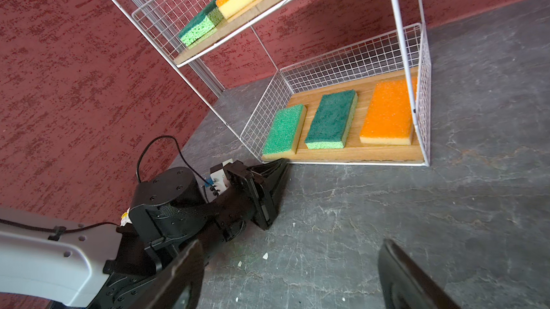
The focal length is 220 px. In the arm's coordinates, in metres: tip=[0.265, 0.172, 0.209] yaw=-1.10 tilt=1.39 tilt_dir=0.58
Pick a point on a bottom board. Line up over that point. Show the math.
Bottom board: at (357, 152)
Spot straight below the gripper: below the image
Gap right in the image ≈ 0.024 m
Gap up in the image ≈ 0.201 m
Image right, in the arm's axes = (cos(yaw), sin(yaw)) = (cos(-1.10), sin(-1.10)) = (0.454, -0.891)
Image up, in the arm's axes = (-sin(yaw), cos(yaw)) = (0.891, 0.454)
Move = gap right · image right + gap up · image up = 0.024 · (0.454, -0.891) + 0.201 · (0.891, 0.454) = (0.190, 0.070) m
Target = tip + move = (0.265, 0.172) + (0.190, 0.070) = (0.455, 0.242) m
Length of the move = √(0.190² + 0.070²) = 0.202 m
Already lined up (within 0.02 m)? 0.202 ≥ 0.02, so no
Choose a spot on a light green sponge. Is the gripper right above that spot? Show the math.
Light green sponge: at (283, 137)
Spot straight below the gripper: below the image
Gap right in the image ≈ -0.099 m
Gap up in the image ≈ 0.291 m
Image right, in the arm's axes = (cos(yaw), sin(yaw)) = (cos(-1.10), sin(-1.10)) = (0.454, -0.891)
Image up, in the arm's axes = (-sin(yaw), cos(yaw)) = (0.891, 0.454)
Move = gap right · image right + gap up · image up = -0.099 · (0.454, -0.891) + 0.291 · (0.891, 0.454) = (0.214, 0.220) m
Target = tip + move = (0.265, 0.172) + (0.214, 0.220) = (0.479, 0.392) m
Length of the move = √(0.214² + 0.220²) = 0.307 m
Lined up (within 0.02 m)? 0.307 ≥ 0.02, so no
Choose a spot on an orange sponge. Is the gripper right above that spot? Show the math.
Orange sponge: at (387, 124)
Spot straight below the gripper: below the image
Gap right in the image ≈ 0.078 m
Gap up in the image ≈ 0.208 m
Image right, in the arm's axes = (cos(yaw), sin(yaw)) = (cos(-1.10), sin(-1.10)) = (0.454, -0.891)
Image up, in the arm's axes = (-sin(yaw), cos(yaw)) = (0.891, 0.454)
Move = gap right · image right + gap up · image up = 0.078 · (0.454, -0.891) + 0.208 · (0.891, 0.454) = (0.221, 0.025) m
Target = tip + move = (0.265, 0.172) + (0.221, 0.025) = (0.486, 0.197) m
Length of the move = √(0.221² + 0.025²) = 0.222 m
Lined up (within 0.02 m)? 0.222 ≥ 0.02, so no
